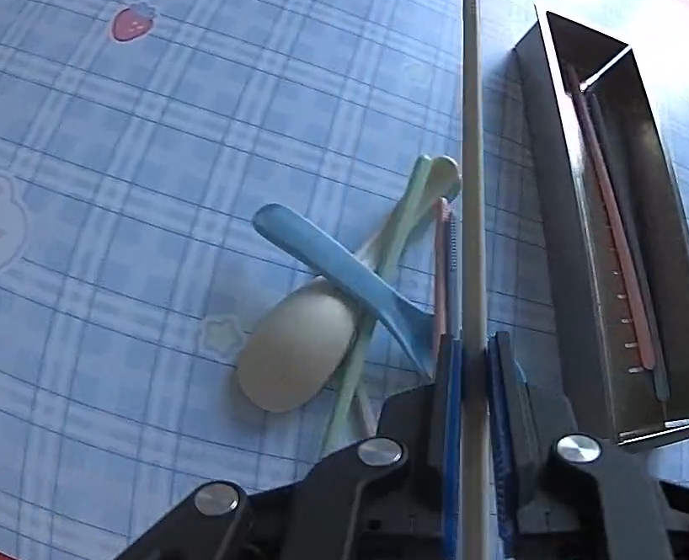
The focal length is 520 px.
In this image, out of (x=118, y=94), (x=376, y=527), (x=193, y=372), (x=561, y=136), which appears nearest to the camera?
(x=376, y=527)

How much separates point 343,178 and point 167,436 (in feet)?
0.50

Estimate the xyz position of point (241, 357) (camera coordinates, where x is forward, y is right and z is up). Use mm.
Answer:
(216, -44, -33)

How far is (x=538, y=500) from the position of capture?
7.2cm

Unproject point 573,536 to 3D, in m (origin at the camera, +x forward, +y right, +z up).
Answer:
(0.066, 0.032, -0.040)

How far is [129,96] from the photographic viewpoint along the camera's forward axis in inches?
9.50

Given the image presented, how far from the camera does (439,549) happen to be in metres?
0.07

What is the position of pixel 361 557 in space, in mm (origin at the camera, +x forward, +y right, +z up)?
(67, 0, -40)

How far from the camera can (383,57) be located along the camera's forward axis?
29.4 centimetres

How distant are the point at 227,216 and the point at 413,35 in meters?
0.17

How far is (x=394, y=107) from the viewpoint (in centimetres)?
28.6

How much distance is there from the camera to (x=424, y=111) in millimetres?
290

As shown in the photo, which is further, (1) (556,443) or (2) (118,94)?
(2) (118,94)

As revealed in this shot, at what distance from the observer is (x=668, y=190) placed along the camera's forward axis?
0.28 m

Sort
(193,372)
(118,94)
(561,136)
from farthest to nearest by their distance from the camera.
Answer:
1. (561,136)
2. (118,94)
3. (193,372)

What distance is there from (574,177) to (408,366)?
13.4 centimetres

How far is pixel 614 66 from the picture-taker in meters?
0.33

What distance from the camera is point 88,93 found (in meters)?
0.23

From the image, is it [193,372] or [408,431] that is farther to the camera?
[193,372]

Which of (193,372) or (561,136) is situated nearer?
(193,372)

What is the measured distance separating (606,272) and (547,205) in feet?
0.20

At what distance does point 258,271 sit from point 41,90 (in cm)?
15.3

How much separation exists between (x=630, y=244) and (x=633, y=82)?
125 mm
